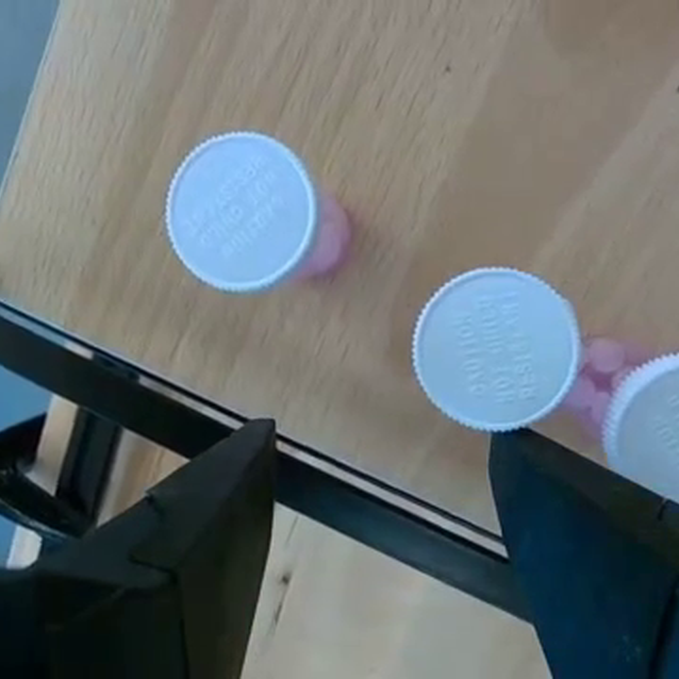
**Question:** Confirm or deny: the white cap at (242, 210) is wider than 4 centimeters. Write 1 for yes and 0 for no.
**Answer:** 0

